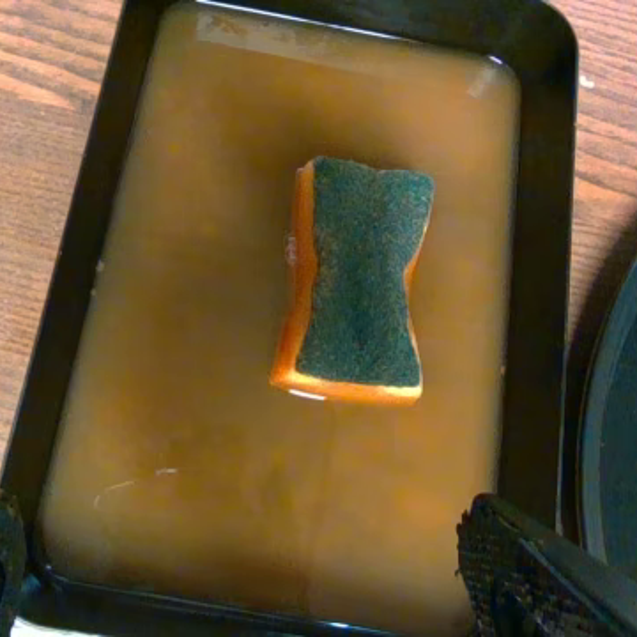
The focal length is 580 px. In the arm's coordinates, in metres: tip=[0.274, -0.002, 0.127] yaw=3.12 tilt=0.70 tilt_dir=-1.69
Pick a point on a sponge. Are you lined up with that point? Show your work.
Sponge: at (347, 360)
Spot straight below the gripper: (211, 488)
Error right in the picture ≈ 0.048 m
Error up in the picture ≈ 0.047 m
Picture right, in the arm's axes = (cos(yaw), sin(yaw)) = (cos(3.12), sin(3.12)) = (-1.000, 0.022)
Picture up, in the arm's axes = (-sin(yaw), cos(yaw)) = (-0.022, -1.000)
Move = error right * picture right + error up * picture up = 0.048 * (-1.000, 0.022) + 0.047 * (-0.022, -1.000) = (-0.049, -0.046) m
Goal = tip + move = (0.274, -0.002) + (-0.049, -0.046) = (0.225, -0.048) m
Length of the move = sqrt((-0.049)^2 + (-0.046)^2) = 0.067 m
Lined up (within 0.02 m)? 0.067 >= 0.02, so no
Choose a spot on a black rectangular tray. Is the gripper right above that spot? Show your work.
Black rectangular tray: at (512, 29)
Spot straight below the gripper: (211, 488)
Error right in the picture ≈ 0.126 m
Error up in the picture ≈ 0.195 m
Picture right, in the arm's axes = (cos(yaw), sin(yaw)) = (cos(3.12), sin(3.12)) = (-1.000, 0.022)
Picture up, in the arm's axes = (-sin(yaw), cos(yaw)) = (-0.022, -1.000)
Move = error right * picture right + error up * picture up = 0.126 * (-1.000, 0.022) + 0.195 * (-0.022, -1.000) = (-0.130, -0.192) m
Goal = tip + move = (0.274, -0.002) + (-0.130, -0.192) = (0.144, -0.194) m
Length of the move = sqrt((-0.130)^2 + (-0.192)^2) = 0.232 m
Lined up (within 0.02 m)? 0.232 >= 0.02, so no
